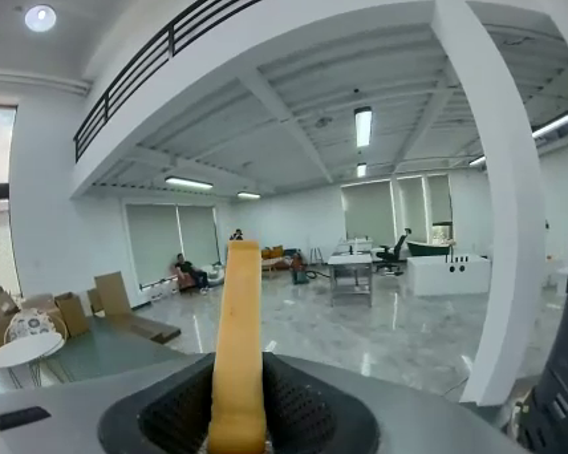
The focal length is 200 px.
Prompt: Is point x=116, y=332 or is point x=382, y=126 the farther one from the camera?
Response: point x=382, y=126

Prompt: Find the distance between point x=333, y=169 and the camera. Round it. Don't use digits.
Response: five hundred twenty-two centimetres

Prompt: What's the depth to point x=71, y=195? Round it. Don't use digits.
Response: two hundred forty-two centimetres

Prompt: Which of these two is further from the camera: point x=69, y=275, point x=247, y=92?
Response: point x=69, y=275

